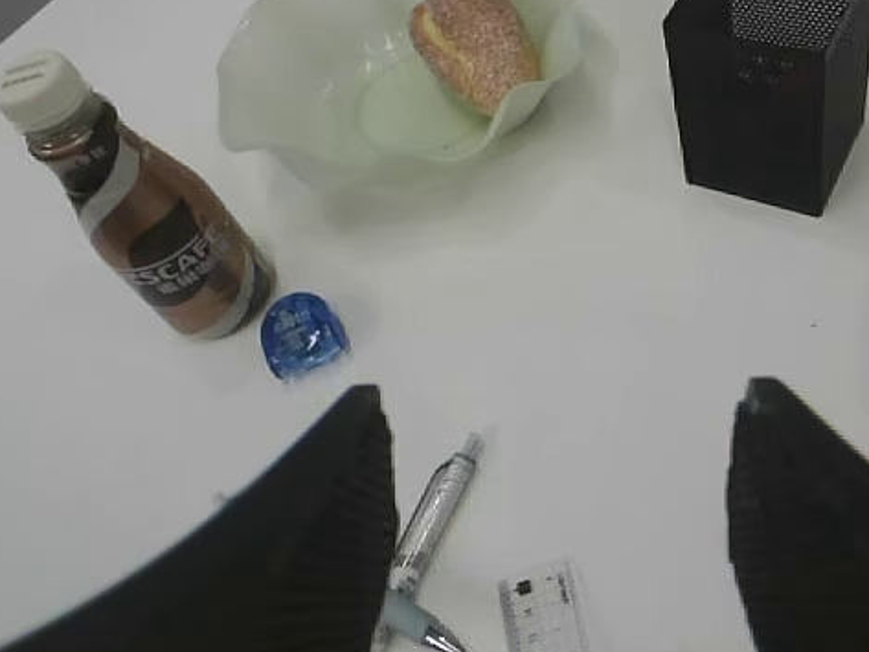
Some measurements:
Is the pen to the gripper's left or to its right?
left
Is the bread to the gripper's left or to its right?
left
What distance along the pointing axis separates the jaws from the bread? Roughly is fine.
15 in
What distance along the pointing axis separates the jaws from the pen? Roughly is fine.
8 in
